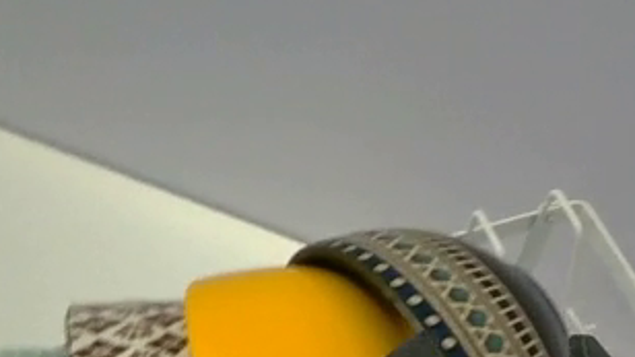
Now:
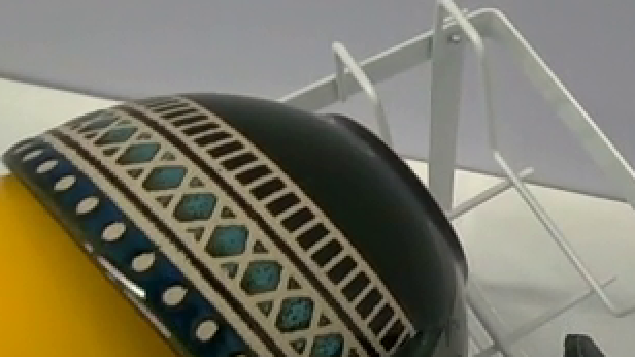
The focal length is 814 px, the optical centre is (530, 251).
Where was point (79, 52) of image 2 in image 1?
[205, 161]
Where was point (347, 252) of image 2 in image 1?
[533, 340]
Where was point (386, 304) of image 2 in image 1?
out of view
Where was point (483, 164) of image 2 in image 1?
hidden
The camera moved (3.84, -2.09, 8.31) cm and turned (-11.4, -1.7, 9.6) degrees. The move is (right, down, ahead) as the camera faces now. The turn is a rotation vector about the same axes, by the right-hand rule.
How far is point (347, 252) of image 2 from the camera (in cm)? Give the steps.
Match in image 1: (533, 340)
Lens distortion: small
With the camera's turn undone = (533, 340) rotated by (11.4, 1.7, -9.6) degrees = (558, 174)
Disparity in x = 558 − 347 = 211 px
Pixels from centre = 558 − 530 = 28 px
Depth = (focal length × move right − pixels from centre × move ahead) ÷ disparity = (814 × 3.84 − 28 × 8.31) ÷ 211 = (3125.76 − 232.68) ÷ 211 = 2893.08 ÷ 211 = 13.7 cm
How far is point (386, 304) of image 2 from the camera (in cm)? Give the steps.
Match in image 1: out of view, so can't triangulate
Depth ≈ 13.9 cm
